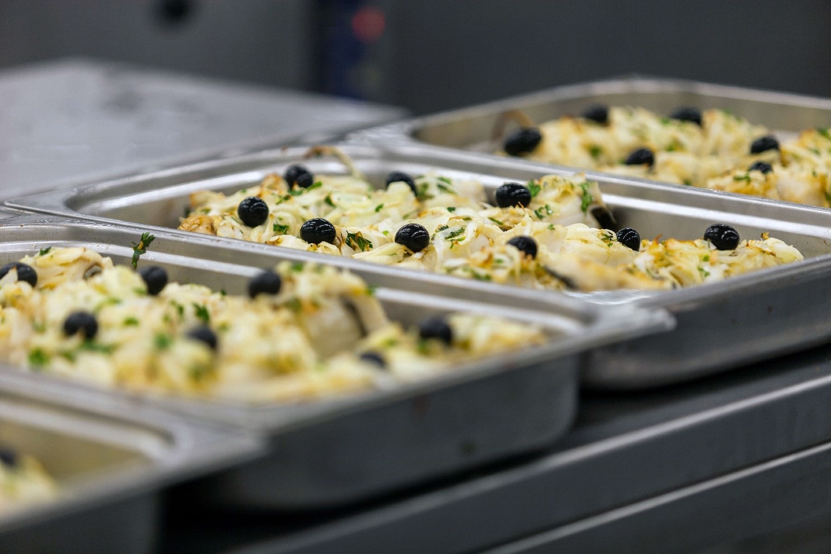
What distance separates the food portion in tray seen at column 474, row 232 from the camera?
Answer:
approx. 99.8 cm
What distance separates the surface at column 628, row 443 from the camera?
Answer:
approx. 84.5 cm
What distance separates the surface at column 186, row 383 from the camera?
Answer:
approx. 77.9 cm
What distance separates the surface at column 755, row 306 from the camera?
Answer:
approx. 88.8 cm
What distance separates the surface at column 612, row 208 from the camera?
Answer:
approx. 110.1 cm
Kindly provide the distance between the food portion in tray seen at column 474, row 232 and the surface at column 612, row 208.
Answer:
approx. 14.3 cm
